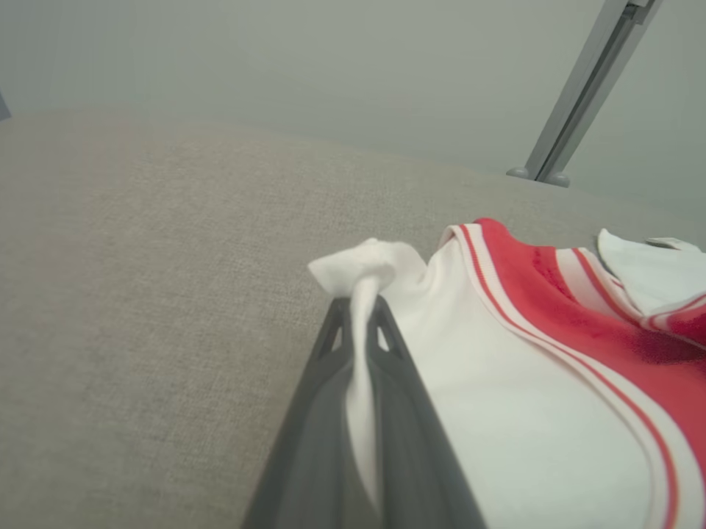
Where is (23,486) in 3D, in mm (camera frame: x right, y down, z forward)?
(-105, 70, 114)

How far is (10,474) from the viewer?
0.378ft

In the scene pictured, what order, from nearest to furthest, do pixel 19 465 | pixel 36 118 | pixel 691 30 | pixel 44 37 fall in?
1. pixel 19 465
2. pixel 36 118
3. pixel 691 30
4. pixel 44 37

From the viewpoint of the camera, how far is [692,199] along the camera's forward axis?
0.599 meters

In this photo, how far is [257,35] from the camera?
51.3cm

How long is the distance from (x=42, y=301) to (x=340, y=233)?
146 millimetres

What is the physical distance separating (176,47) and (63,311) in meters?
0.529

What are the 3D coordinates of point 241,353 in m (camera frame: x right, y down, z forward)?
(-0.046, 0.037, 0.153)

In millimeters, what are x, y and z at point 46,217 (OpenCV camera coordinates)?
(-172, -27, 204)

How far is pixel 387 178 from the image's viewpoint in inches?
11.06

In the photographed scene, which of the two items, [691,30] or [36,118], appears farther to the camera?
[691,30]

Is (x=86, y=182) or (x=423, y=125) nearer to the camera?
(x=86, y=182)

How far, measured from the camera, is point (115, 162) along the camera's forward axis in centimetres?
25.6

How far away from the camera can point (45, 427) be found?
0.126 metres

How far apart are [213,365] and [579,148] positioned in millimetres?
648

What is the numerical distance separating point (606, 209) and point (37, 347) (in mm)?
374

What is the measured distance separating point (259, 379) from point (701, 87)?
70.0 centimetres

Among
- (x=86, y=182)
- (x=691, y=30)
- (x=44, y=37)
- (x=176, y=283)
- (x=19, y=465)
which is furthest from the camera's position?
(x=44, y=37)

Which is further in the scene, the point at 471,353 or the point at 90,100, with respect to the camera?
the point at 90,100

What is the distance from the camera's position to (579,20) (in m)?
0.453

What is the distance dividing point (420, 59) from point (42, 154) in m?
0.459

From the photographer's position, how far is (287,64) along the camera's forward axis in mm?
537

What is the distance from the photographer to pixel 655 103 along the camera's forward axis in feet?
1.673
